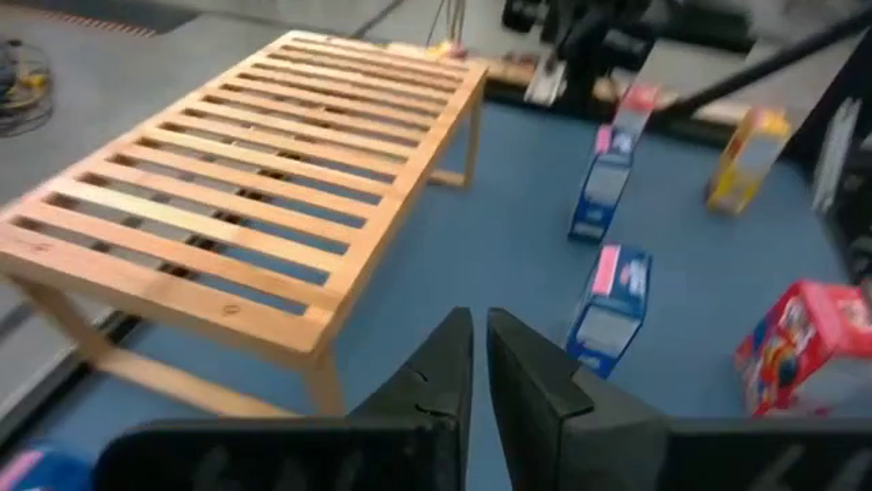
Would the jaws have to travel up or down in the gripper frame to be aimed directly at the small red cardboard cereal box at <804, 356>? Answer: Down.
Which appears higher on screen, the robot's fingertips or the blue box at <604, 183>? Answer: The blue box at <604, 183>.
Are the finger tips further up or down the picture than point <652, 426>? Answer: Up.
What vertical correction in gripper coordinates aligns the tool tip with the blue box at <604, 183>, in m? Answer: Down by 0.041 meters.
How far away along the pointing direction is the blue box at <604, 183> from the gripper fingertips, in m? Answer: About 0.382 meters.
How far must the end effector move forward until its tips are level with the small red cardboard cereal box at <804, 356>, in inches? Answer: About 7.6 inches.
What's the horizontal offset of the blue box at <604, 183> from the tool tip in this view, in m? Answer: Right by 0.168 meters.
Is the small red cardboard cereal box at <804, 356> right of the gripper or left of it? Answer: Right.
